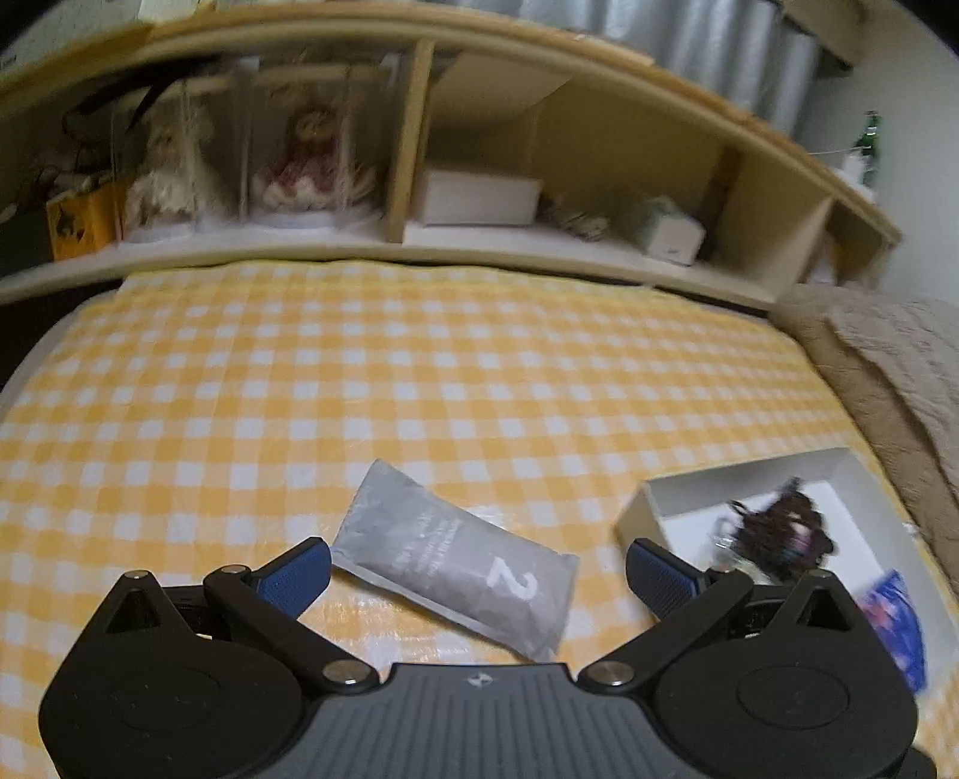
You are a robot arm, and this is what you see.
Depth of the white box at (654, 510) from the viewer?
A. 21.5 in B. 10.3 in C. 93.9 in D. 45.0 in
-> B
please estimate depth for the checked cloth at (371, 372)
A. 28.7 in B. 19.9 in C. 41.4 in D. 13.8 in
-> D
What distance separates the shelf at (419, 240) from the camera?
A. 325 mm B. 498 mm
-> B
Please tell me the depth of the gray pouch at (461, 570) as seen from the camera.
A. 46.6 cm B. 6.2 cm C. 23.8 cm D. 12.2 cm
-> C
